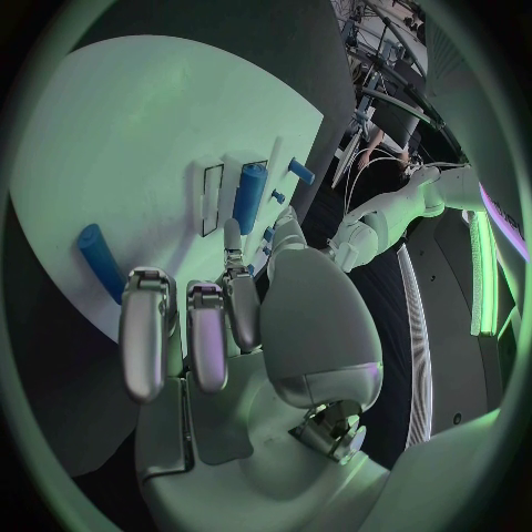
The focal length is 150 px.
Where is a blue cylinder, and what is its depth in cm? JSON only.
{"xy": [252, 185], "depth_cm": 12.5}
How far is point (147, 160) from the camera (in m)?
0.063
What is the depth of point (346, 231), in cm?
31.4
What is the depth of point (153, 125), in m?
0.055
